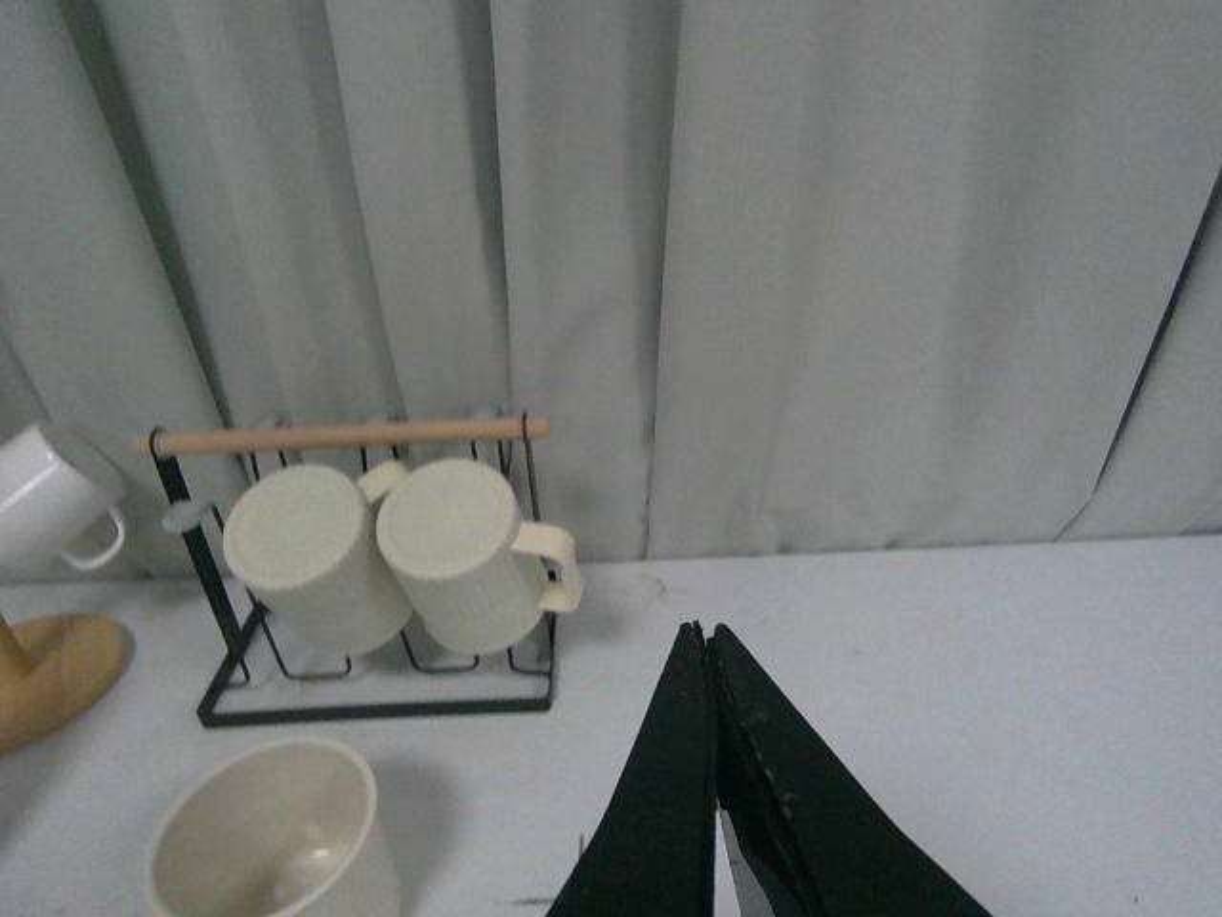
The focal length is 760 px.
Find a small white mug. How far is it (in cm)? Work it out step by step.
Pixel: (62, 486)
Edges: (63, 426), (63, 556)
Size in pixels = 556 - 426 = 130 px
Actual size ≈ 8.3 cm
Depth = focal length · actual size / size in pixels = 760 · 8.3 / 130 = 48.5 cm
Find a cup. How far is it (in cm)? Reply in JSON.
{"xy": [277, 835], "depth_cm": 38.5}
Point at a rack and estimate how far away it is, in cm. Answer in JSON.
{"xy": [273, 679], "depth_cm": 50.6}
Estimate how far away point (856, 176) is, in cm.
42.9
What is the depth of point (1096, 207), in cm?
43.7
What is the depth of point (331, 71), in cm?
39.3
